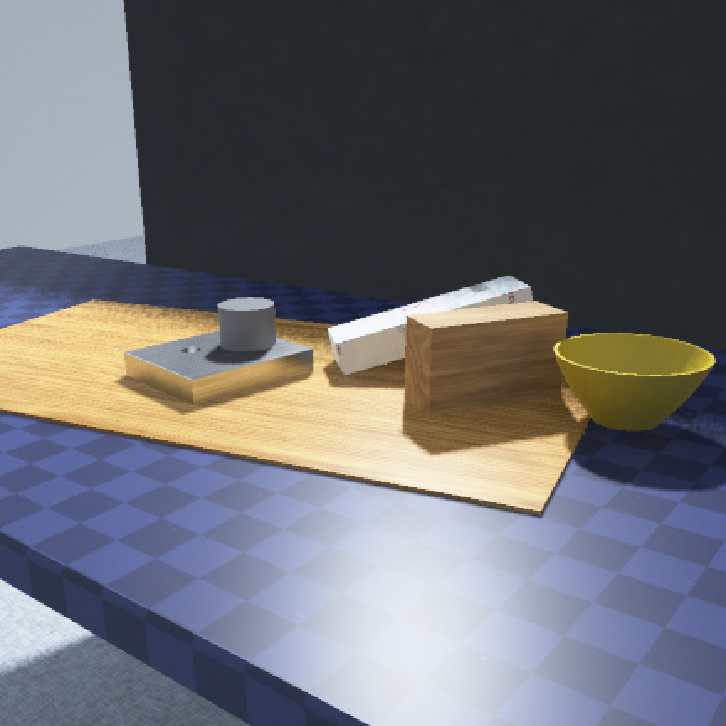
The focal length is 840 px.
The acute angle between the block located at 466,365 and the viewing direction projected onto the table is 67°.
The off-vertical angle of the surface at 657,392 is 27°.
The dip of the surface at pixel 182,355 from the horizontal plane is 3°.
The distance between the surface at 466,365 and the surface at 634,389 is 9.9 cm.
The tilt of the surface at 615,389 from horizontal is 63°.
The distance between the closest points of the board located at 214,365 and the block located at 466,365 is 8.5 cm.
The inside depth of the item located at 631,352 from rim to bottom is 3.3 cm.
